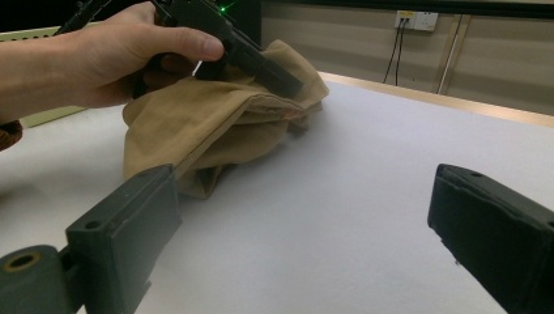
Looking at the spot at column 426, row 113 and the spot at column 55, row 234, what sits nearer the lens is the spot at column 55, row 234.
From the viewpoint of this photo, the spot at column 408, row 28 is 1287 millimetres away.
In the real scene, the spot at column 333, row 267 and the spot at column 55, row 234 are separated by 204 millimetres, point to point.
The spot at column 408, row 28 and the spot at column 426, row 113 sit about 1134 millimetres from each other.
